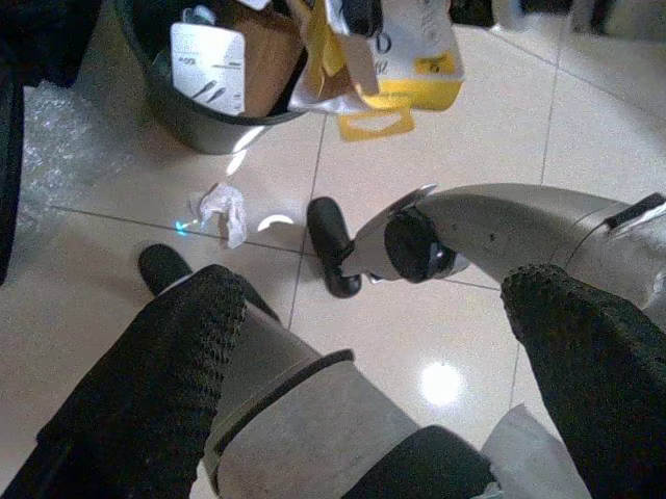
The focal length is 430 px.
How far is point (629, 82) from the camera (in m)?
0.988
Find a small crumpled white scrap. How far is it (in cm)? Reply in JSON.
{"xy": [223, 206], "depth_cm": 64.1}
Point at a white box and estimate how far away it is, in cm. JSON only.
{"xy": [208, 69], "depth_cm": 51.7}
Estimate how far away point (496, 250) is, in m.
0.320
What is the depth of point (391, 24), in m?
0.219
